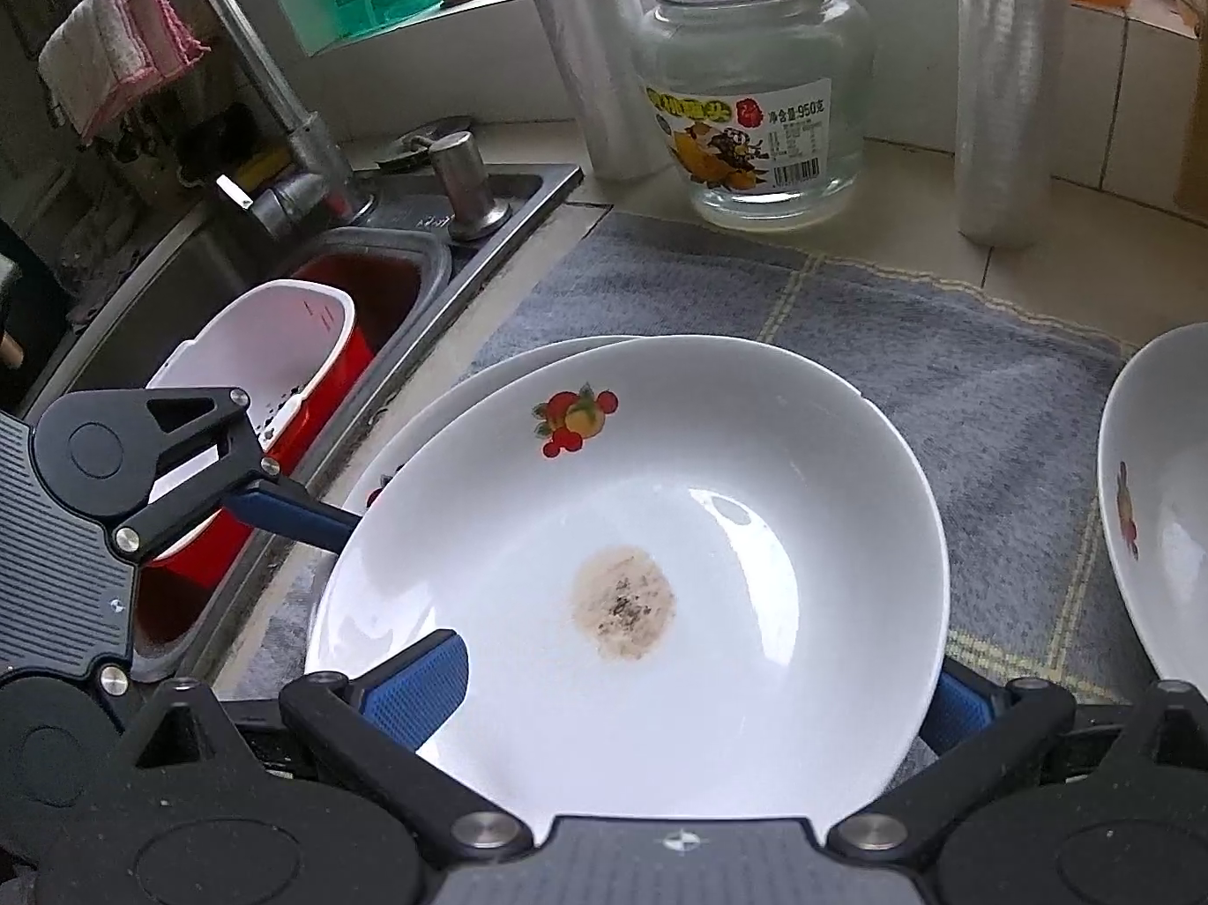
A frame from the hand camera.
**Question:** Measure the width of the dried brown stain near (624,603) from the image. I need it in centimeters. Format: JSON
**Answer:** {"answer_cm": 2.7}

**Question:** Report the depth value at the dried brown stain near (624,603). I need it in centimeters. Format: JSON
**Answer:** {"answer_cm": 17.1}

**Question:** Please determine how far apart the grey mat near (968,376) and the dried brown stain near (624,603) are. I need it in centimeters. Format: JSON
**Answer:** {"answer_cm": 15.3}

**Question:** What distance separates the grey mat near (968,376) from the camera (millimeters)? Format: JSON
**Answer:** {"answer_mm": 228}

